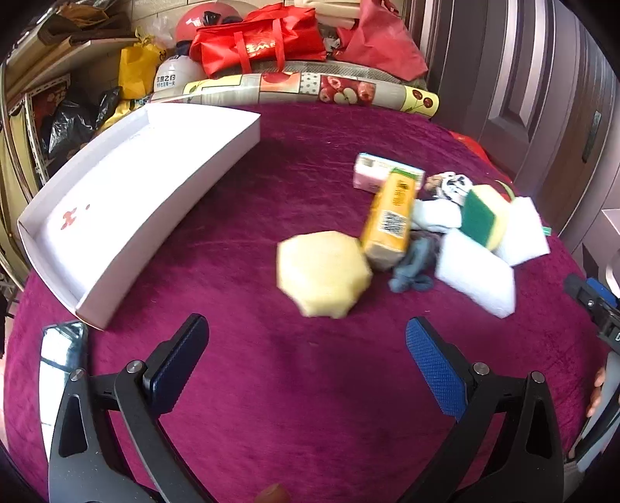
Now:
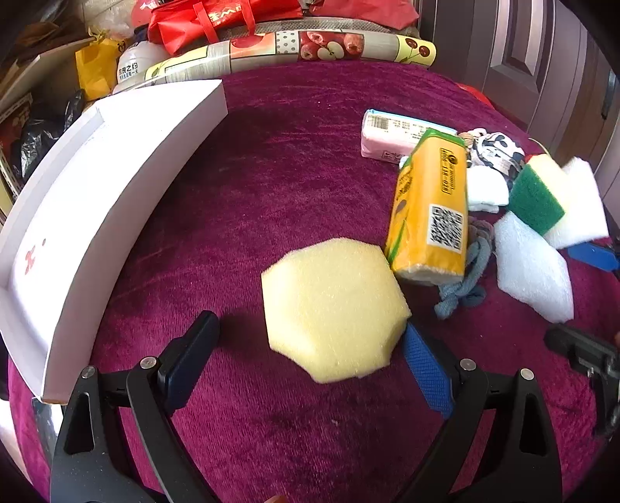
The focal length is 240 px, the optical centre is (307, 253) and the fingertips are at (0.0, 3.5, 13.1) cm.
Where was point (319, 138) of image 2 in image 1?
[324, 170]
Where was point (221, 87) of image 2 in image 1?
[259, 120]
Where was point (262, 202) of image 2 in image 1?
[278, 207]
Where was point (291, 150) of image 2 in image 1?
[302, 176]
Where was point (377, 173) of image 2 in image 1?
[362, 199]
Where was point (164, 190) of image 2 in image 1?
[206, 190]
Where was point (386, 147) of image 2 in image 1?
[371, 180]
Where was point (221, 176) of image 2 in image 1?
[250, 186]
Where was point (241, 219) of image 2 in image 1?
[263, 216]
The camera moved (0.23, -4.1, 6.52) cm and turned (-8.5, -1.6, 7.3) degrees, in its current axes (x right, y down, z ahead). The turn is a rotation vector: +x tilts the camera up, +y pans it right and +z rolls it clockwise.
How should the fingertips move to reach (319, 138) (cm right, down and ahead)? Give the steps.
In image 1: (324, 170)
Lens distortion: too large to triangulate
Depth by eye: about 21.2 cm
Right of the camera: about 1.2 cm
Down from the camera: about -11.2 cm
From the fingertips = (right, down, depth) - fingertips = (1.2, -11.2, 21.2) - (0.0, 3.5, 13.1) = (1.2, -14.7, 8.1) cm
Between the fingers? no
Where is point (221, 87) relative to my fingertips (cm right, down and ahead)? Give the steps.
In image 1: (259, 120)
Lens distortion: too large to triangulate
Depth by eye: about 17.4 cm
Right of the camera: about -8.1 cm
Down from the camera: about -15.6 cm
From the fingertips = (right, down, depth) - fingertips = (-8.1, -15.6, 17.4) - (0.0, 3.5, 13.1) = (-8.1, -19.1, 4.3) cm
Between the fingers? no
